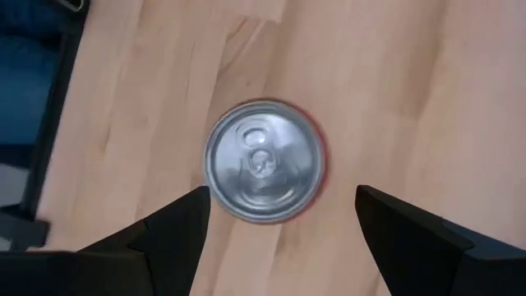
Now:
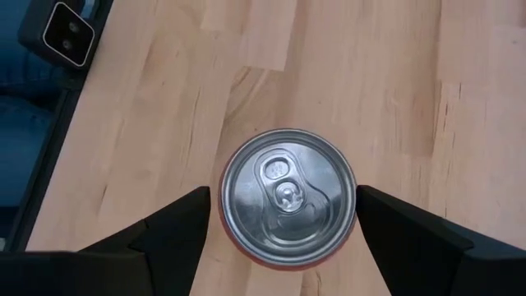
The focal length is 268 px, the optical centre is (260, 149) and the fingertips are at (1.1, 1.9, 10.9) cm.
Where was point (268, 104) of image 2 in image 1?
[262, 57]
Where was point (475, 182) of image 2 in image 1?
[460, 144]
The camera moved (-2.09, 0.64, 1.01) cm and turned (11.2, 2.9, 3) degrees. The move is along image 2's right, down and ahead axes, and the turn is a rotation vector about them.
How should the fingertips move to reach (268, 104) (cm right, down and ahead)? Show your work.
Match in image 1: (262, 57)
Lens distortion: small
With the camera's turn undone = (262, 57) rotated by (-11.2, -2.9, -3) degrees = (245, 113)
Parallax in x = 245 − 268 = -23 px
Pixels from centre = 245 − 260 = -15 px
Depth = (focal length × move right − pixels from centre × move ahead) ÷ parallax = (268 × (-2.09) − (-15) × 1.01) ÷ (-23) = (-560.12 − (-15.15)) ÷ (-23) = -544.97 ÷ (-23) = 23.7 cm
Right of the camera = (x − centre x) × depth ÷ focal length = (268 − 260) × 23.7 ÷ 268 = 0.7 cm
Down from the camera = (y − centre y) × depth ÷ focal length = (104 − 149) × 23.7 ÷ 268 = -4.0 cm
Offset = (right, down, depth) − fingertips = (0.7, -4.0, 23.7) − (1.1, 1.9, 10.9) = (-0.4, -5.9, 12.8) cm
Between the fingers? no
